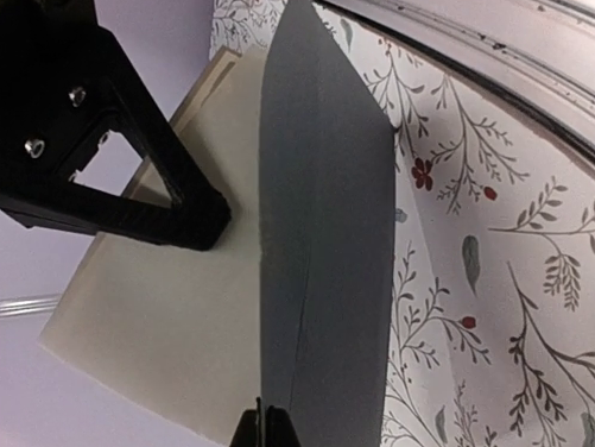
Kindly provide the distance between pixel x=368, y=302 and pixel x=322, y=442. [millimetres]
Around 59 millimetres
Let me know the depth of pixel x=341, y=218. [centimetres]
Around 14.3 centimetres
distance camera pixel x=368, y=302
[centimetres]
Around 16.1 centimetres
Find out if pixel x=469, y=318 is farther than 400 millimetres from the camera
No
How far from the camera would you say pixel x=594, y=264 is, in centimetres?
Around 13.4 centimetres
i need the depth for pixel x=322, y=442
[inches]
Around 5.0 inches
